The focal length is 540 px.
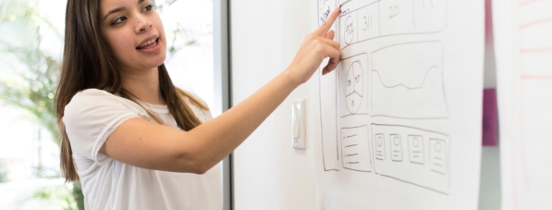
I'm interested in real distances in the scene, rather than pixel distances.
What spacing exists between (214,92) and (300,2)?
654 millimetres

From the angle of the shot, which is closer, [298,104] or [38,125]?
[298,104]

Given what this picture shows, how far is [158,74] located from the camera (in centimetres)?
124

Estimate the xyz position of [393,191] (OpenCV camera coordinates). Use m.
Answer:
(0.17, 0.13, 0.78)

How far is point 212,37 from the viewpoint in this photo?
1852 mm

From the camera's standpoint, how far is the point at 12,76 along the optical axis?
196 centimetres

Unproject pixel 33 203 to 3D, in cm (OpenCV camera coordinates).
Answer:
(-87, 35, 198)

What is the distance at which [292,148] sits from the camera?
123 cm

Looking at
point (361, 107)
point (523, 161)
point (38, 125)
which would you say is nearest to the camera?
point (523, 161)

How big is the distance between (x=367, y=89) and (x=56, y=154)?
1.49 m

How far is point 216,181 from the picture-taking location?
119cm

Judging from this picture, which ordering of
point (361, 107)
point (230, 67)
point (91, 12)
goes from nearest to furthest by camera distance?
point (361, 107), point (91, 12), point (230, 67)

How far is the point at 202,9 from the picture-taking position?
6.78ft

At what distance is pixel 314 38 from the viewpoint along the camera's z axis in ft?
3.10

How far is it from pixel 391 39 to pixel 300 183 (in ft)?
1.67

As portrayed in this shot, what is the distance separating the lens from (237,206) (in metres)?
1.65

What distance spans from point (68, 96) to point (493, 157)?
2.72ft

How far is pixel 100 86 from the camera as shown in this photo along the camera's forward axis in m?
1.08

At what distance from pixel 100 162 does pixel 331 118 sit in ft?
1.43

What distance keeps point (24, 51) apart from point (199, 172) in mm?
1345

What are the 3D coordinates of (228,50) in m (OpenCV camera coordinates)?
(-0.15, -0.17, 1.68)

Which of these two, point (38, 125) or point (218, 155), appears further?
point (38, 125)

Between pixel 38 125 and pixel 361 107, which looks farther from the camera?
pixel 38 125
